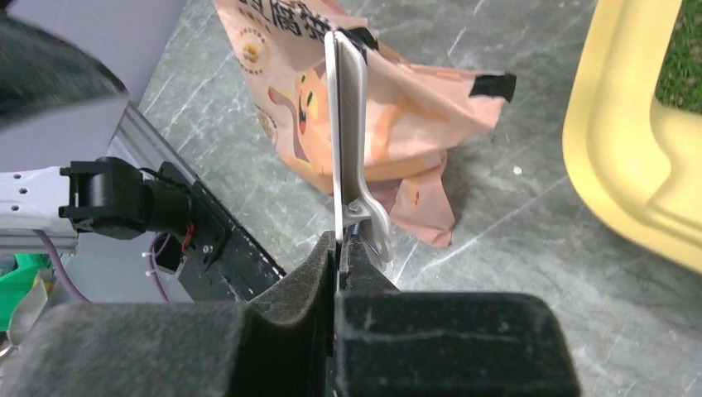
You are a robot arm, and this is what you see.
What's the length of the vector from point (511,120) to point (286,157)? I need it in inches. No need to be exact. 8 in
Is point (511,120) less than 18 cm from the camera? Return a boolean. False
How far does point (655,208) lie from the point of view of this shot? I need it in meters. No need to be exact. 0.18 m
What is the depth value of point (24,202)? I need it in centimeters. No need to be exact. 36 cm
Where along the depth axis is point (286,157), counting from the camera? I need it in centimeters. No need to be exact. 34 cm
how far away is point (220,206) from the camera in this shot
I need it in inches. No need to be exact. 19 in
